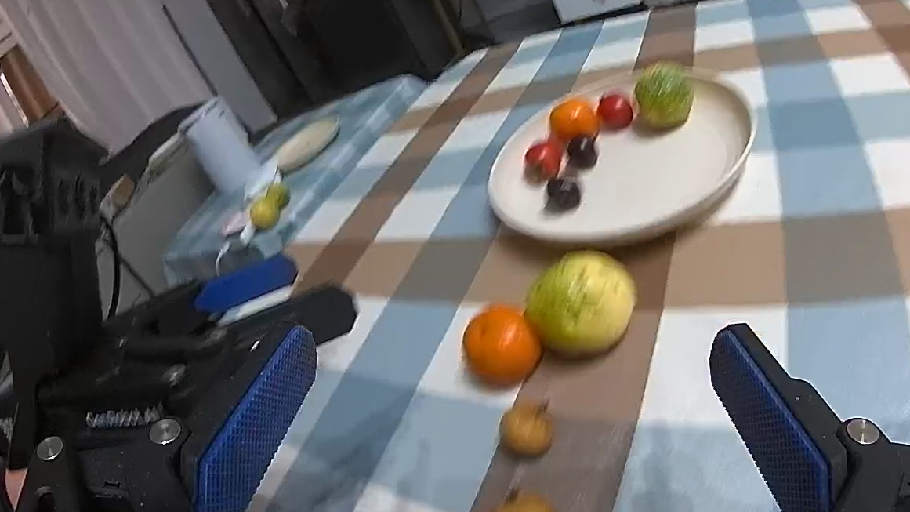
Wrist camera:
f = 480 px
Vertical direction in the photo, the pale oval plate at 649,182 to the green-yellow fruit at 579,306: down.
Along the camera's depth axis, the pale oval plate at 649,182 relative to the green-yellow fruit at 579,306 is farther.
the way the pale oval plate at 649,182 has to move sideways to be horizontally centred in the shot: left.
